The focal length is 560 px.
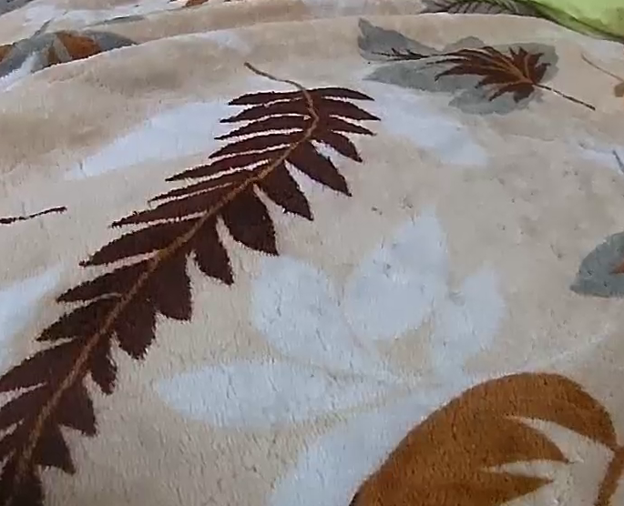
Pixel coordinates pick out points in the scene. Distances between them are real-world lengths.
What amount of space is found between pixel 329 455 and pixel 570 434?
0.067 metres

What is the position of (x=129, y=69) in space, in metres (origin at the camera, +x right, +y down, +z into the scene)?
(-0.077, -0.084, 0.230)

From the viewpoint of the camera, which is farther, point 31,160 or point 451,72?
point 451,72

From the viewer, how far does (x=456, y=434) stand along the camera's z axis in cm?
12.6

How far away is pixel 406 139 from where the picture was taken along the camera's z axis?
0.230 m

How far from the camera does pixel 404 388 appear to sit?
13.4cm

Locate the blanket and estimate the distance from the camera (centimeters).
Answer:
[323, 314], 15.0 centimeters

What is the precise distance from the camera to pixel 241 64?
0.857ft

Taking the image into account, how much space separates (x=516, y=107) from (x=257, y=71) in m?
0.137

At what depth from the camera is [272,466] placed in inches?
4.43

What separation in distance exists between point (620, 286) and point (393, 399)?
0.369 ft

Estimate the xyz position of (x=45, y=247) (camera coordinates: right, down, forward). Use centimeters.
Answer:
(-7.9, -0.4, 15.4)

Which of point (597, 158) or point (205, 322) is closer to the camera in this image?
point (205, 322)

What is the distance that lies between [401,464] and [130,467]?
60 mm

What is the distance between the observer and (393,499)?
110 mm

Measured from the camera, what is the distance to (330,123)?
0.228 m

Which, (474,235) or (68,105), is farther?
(68,105)

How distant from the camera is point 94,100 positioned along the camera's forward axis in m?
0.214
